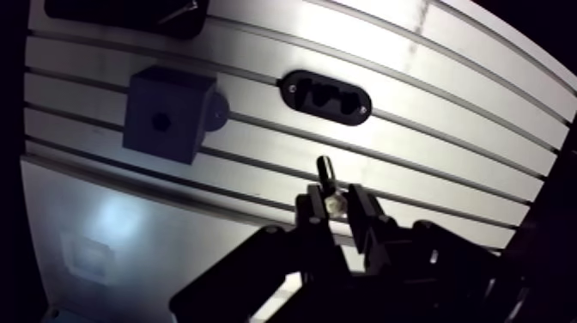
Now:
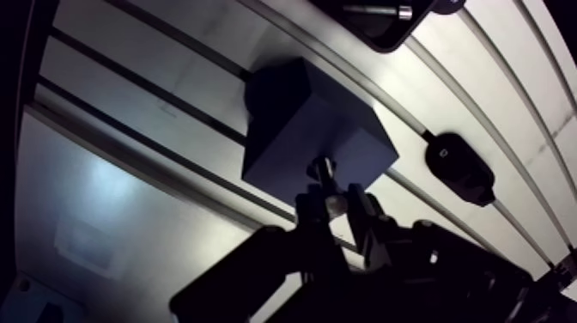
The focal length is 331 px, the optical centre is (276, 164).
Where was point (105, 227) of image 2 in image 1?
[90, 235]
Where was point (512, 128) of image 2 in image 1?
[358, 44]
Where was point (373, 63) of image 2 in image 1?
[200, 49]
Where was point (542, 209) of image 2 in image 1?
[468, 113]
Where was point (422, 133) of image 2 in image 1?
[274, 83]
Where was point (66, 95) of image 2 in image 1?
[44, 143]
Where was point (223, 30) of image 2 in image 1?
[108, 68]
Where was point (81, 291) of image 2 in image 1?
[98, 309]
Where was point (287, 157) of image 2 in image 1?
[138, 122]
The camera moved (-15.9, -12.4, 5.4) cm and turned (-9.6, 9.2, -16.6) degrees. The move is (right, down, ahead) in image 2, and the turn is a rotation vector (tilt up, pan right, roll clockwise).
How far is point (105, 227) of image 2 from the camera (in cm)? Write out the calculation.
Match in image 1: (90, 235)
Lens distortion: too large to triangulate
Estimated depth ≈ 32.6 cm
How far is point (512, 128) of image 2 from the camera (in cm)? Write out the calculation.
Match in image 1: (358, 44)
Lens distortion: too large to triangulate
Estimated depth ≈ 26.8 cm
